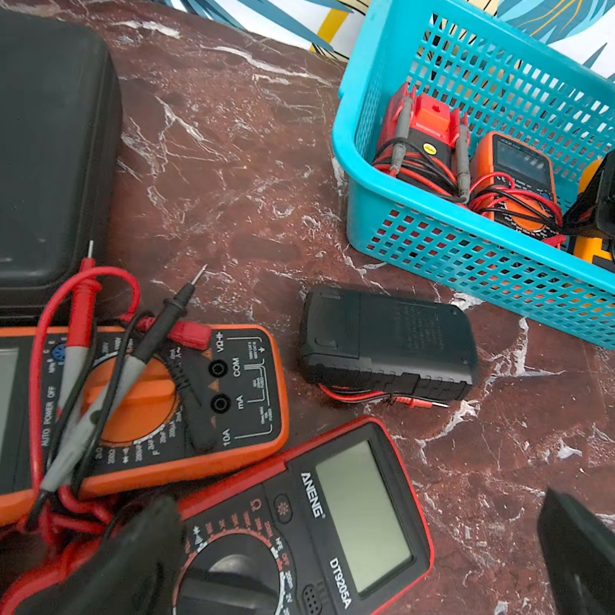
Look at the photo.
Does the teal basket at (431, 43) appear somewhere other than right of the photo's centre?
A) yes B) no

B

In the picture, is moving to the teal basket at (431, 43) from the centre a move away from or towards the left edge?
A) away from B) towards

A

